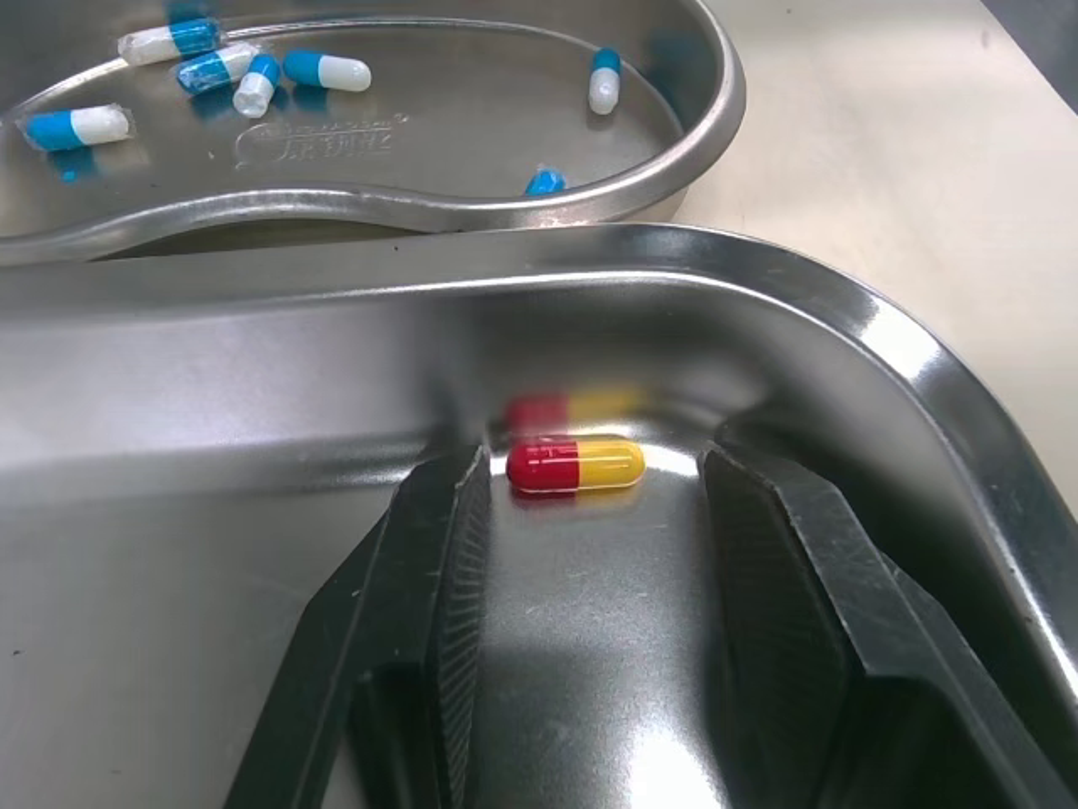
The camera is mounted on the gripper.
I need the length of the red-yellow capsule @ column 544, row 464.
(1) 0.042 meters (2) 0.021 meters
2

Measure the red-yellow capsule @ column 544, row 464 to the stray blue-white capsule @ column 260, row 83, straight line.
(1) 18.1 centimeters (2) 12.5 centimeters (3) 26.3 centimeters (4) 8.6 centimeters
2

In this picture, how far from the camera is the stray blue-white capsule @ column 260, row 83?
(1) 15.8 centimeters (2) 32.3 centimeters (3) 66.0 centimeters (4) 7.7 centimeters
1

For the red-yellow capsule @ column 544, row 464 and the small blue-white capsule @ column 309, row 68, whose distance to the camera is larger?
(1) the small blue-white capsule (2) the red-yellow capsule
1

